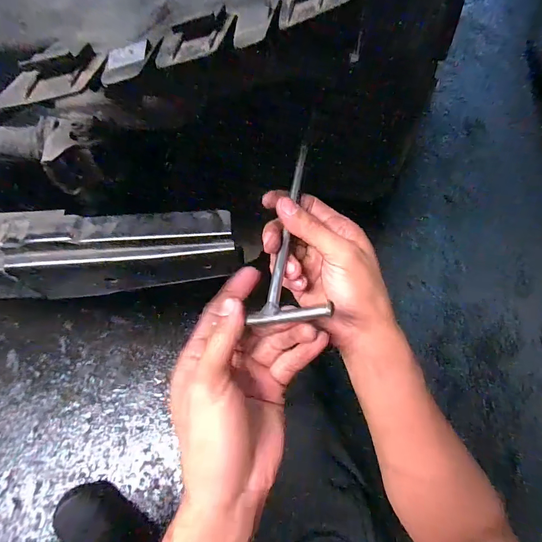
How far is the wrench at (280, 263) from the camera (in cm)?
29.3
